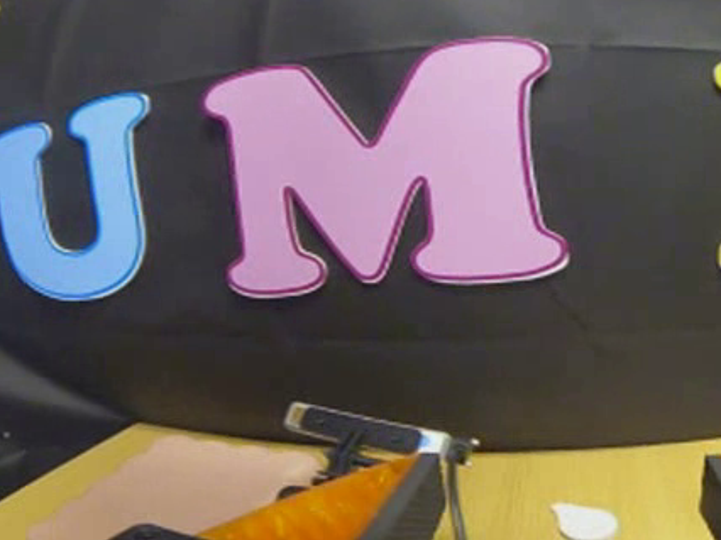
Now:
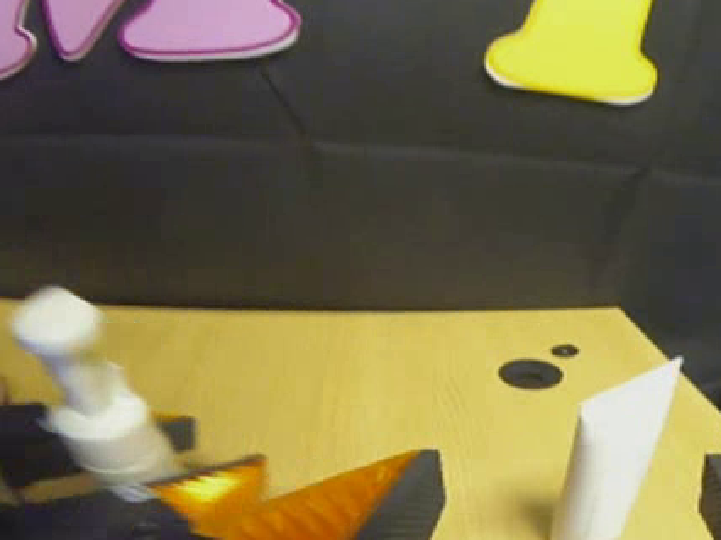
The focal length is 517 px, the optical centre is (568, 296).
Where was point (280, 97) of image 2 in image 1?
[560, 303]
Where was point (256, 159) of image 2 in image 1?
[545, 352]
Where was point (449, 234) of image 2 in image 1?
[709, 390]
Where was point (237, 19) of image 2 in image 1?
[514, 247]
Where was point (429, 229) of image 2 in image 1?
[693, 389]
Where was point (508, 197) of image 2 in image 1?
out of view
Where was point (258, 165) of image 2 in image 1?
[547, 355]
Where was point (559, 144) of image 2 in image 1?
out of view
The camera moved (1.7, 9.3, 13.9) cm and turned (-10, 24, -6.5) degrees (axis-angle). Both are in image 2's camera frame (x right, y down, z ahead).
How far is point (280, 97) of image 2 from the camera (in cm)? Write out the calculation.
Match in image 1: (560, 303)
Lens distortion: too large to triangulate
Depth by eye ≈ 34.4 cm
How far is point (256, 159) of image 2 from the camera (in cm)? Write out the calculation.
Match in image 1: (545, 352)
Lens distortion: too large to triangulate
Depth by eye ≈ 36.8 cm
